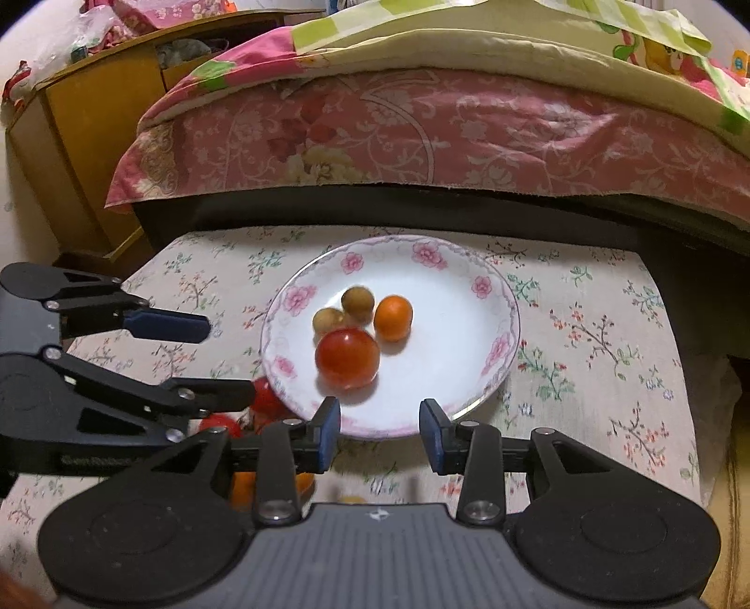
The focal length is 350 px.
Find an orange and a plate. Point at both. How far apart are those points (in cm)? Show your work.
Orange: at (393, 317), depth ≈ 23.7 cm
Plate: at (469, 375), depth ≈ 22.0 cm
Offset across the image ≈ 6.2 cm
Depth offset = 23.7 − 22.0 = 1.7 cm
Distance = √(offset across the image² + depth offset²) = √(6.2² + 1.7²) = 6.4 cm
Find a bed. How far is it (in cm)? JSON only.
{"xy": [446, 127], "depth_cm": 26.7}
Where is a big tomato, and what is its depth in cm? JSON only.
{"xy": [347, 359], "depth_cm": 20.9}
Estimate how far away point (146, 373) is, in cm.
26.5
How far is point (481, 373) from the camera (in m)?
0.21
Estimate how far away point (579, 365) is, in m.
0.22
